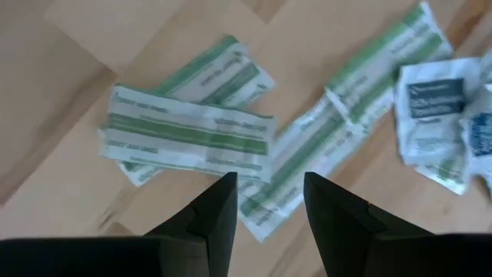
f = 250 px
I'm trying to figure out where the green strip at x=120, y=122 is compared to the tips of the gripper fingers. Can you give me x, y, z in m? The axes follow the camera: x right, y down, z forward. -0.072, -0.027, 0.008
Determine where the green-and-white strip packet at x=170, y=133 lies with respect to the gripper's fingertips, reporting x, y, z in m with camera axes x right, y down, z forward. -0.050, -0.022, 0.013
